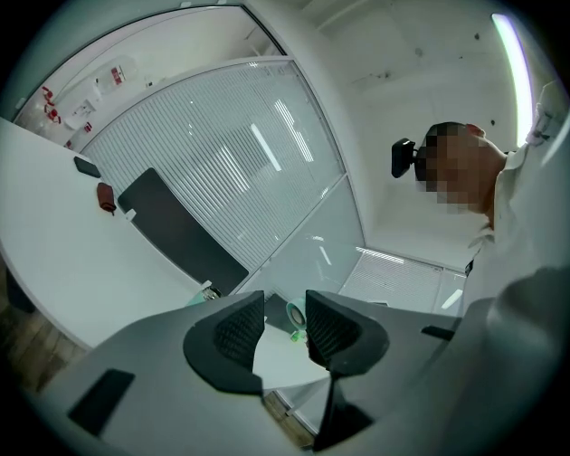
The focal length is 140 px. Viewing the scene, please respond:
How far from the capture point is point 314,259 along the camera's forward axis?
1.27 meters

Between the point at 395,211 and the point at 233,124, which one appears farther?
the point at 395,211

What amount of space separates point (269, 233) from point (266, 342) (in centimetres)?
71.2

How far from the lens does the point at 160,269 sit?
1.511 feet

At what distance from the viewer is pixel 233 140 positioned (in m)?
0.69

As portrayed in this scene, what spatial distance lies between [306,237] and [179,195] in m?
0.95

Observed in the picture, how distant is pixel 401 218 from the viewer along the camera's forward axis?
1963 millimetres

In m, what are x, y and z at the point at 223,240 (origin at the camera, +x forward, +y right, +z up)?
(0.766, -0.360, -0.073)

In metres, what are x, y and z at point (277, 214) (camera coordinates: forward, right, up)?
(0.962, -0.055, 0.093)

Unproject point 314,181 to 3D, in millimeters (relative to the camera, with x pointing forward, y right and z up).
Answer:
(1128, 254, 403)

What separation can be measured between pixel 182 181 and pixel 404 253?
2.50m

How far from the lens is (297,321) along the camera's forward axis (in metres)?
0.25

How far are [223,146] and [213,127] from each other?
0.13 m

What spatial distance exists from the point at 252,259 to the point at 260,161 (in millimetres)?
648

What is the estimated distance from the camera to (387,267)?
1610 millimetres

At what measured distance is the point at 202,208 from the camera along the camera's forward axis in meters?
0.67

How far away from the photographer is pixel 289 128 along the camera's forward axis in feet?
2.93

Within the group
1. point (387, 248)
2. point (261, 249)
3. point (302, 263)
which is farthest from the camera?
point (387, 248)

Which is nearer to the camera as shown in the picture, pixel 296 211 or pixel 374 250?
pixel 296 211

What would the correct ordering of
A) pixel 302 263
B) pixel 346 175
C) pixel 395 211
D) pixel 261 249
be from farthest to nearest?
pixel 395 211 > pixel 346 175 > pixel 302 263 > pixel 261 249

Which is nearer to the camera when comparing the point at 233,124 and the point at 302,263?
the point at 233,124

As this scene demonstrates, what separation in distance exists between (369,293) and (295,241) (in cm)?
132.3

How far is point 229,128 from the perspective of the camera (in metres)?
0.66
